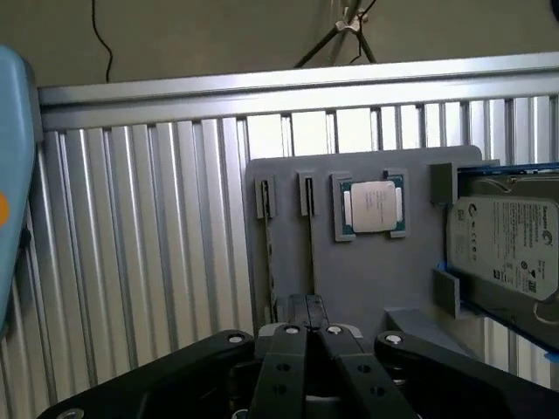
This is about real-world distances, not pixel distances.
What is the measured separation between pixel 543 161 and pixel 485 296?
156mm

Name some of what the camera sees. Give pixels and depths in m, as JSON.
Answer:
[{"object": "hard drive", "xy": [505, 240], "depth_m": 0.224}, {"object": "slatted metal tabletop", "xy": [148, 245], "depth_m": 0.316}, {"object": "CPU", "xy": [373, 208], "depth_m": 0.290}, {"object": "gray holder", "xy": [367, 270], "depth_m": 0.309}]

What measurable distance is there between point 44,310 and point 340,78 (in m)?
0.35

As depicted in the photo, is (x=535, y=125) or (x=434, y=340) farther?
(x=535, y=125)

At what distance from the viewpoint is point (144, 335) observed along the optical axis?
12.67 inches

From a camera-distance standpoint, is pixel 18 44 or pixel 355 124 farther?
pixel 18 44

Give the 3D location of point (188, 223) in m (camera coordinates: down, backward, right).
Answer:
(0.010, -0.315, -0.083)

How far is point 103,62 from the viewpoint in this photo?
1.17 m

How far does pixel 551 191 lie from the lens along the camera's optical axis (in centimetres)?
18.5

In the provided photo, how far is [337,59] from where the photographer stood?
3.285ft

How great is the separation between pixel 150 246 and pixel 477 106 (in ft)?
1.06

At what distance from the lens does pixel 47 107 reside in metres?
0.31

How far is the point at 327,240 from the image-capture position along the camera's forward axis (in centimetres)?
30.7

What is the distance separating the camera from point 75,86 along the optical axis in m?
0.30

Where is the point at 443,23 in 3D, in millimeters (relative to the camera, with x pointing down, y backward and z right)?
(-650, -1159, 561)

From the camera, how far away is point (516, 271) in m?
0.22

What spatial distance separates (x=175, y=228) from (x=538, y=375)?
1.230 ft

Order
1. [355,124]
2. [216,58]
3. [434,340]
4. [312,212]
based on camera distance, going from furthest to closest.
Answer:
[216,58] > [355,124] > [312,212] > [434,340]
